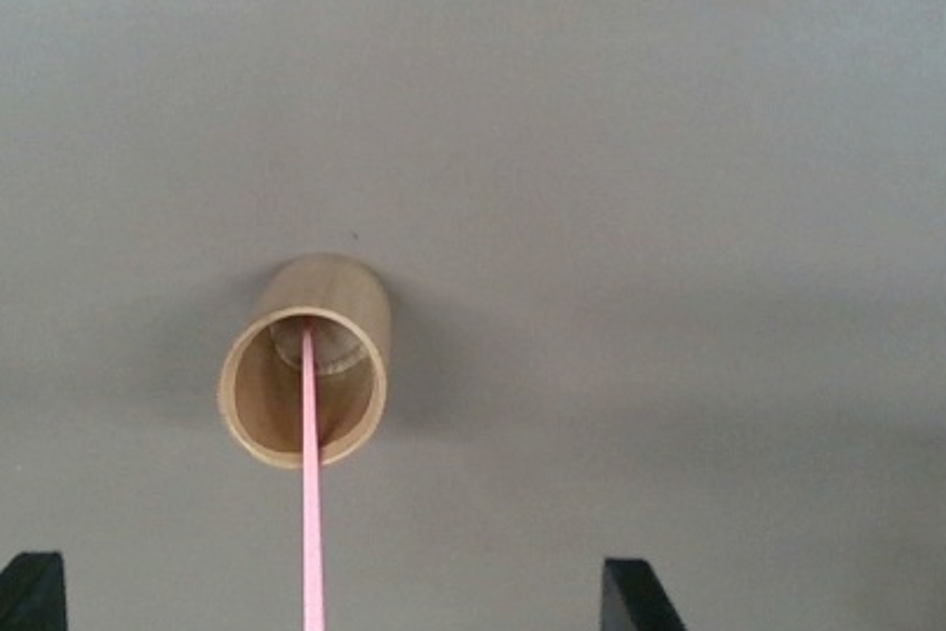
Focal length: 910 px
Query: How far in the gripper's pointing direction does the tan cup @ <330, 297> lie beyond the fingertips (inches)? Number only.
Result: 11
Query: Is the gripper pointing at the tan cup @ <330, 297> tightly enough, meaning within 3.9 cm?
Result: Yep
